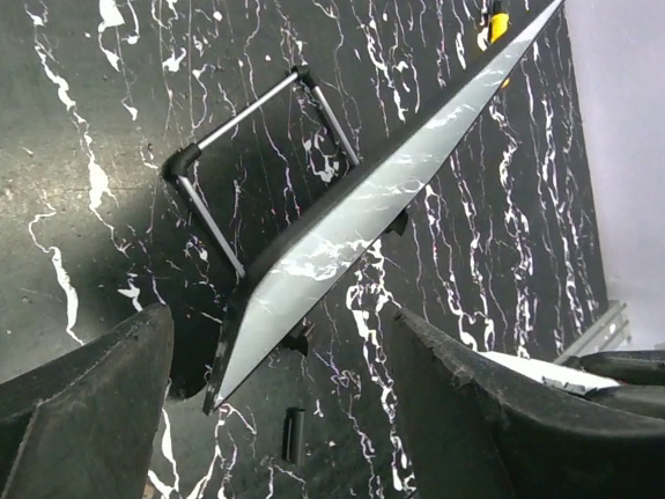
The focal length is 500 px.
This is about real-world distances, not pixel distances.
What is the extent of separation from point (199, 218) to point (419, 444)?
0.258 meters

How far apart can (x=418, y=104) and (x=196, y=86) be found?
0.247 metres

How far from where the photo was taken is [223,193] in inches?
13.92

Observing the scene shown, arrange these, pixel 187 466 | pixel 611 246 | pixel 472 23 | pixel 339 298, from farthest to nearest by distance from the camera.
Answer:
pixel 611 246 → pixel 472 23 → pixel 339 298 → pixel 187 466

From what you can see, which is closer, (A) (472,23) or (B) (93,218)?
(B) (93,218)

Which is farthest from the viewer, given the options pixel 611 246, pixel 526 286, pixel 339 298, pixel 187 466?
pixel 611 246

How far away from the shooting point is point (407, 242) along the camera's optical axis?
492mm

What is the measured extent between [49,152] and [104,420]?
0.240 m

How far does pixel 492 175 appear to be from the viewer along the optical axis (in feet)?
1.964

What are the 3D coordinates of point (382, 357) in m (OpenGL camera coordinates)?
(0.044, -0.098, -0.463)

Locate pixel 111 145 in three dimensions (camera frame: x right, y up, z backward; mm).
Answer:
(-138, 65, -300)

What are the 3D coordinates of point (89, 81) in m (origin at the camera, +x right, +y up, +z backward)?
(-0.148, 0.102, -0.291)

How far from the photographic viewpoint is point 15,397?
0.244 ft

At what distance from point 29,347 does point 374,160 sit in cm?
21.9

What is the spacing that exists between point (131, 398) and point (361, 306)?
34.8cm

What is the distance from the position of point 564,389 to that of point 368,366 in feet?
0.772

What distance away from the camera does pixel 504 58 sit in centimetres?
24.6

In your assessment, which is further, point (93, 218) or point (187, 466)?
point (187, 466)

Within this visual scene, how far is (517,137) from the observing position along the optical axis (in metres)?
0.643

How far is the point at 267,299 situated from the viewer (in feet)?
0.564

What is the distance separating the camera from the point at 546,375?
23.1 cm

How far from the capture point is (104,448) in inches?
3.46

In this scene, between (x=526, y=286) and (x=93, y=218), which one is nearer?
(x=93, y=218)
